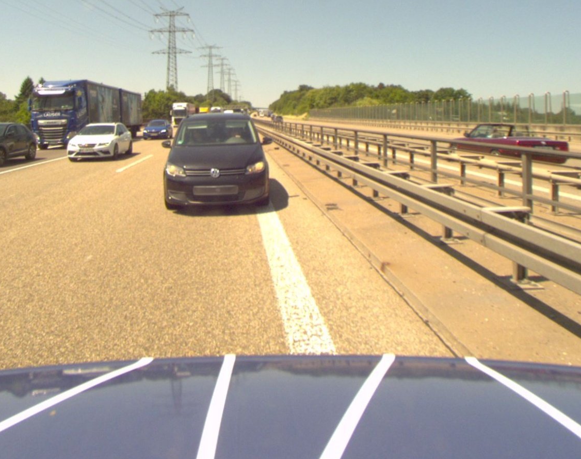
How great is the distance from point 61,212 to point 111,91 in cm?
2505

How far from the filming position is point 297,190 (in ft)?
33.5

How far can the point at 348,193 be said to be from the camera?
931 centimetres

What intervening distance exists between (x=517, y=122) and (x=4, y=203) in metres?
41.6

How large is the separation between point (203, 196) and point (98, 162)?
37.7 feet

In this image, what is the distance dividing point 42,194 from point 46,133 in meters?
15.6

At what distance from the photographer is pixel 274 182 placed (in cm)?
1139

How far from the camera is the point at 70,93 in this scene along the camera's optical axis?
909 inches

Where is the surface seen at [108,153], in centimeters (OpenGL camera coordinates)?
(-673, 268, -1632)

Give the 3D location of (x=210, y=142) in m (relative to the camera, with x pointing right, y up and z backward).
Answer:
(-1.80, 1.87, -10.04)

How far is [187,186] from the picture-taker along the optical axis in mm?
7051

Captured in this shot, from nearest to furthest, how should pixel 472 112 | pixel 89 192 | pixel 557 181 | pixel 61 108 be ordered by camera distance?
pixel 557 181 → pixel 89 192 → pixel 61 108 → pixel 472 112

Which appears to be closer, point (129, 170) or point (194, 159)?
point (194, 159)

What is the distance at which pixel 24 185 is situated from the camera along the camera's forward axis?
11.5 m

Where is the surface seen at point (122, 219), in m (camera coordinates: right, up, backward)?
(-2.86, 0.14, -7.74)

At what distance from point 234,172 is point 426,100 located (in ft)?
189

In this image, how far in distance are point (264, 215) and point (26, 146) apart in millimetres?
13347

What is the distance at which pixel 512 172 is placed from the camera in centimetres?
836

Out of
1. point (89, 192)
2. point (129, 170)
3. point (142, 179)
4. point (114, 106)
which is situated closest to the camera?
point (89, 192)

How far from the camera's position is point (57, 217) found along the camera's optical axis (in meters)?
7.95

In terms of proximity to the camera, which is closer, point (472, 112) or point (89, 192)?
point (89, 192)

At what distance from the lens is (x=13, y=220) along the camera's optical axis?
761 cm

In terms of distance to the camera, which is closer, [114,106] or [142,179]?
[142,179]
